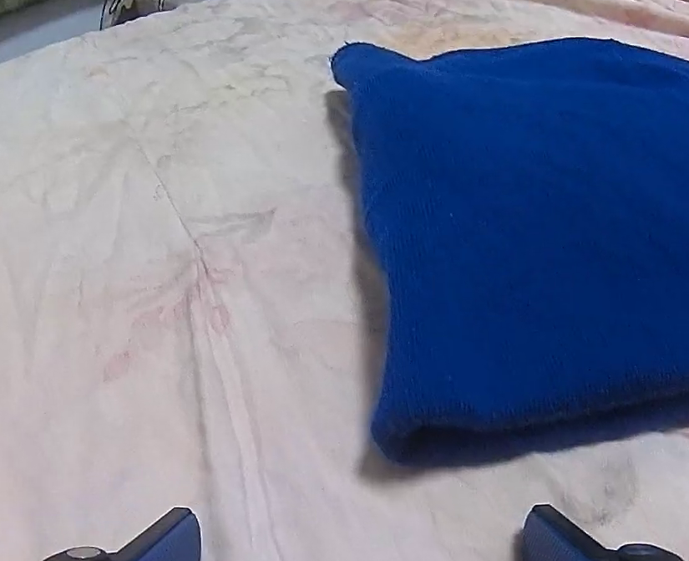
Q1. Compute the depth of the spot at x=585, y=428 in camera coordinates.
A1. 16.7 centimeters.

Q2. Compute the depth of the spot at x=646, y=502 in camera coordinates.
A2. 14.5 centimeters.

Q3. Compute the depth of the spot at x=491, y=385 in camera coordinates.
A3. 15.7 centimeters.

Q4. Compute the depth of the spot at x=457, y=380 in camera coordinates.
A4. 15.7 centimeters.

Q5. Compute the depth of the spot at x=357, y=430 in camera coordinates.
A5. 17.8 centimeters.

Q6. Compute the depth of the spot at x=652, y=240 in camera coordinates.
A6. 19.2 centimeters.

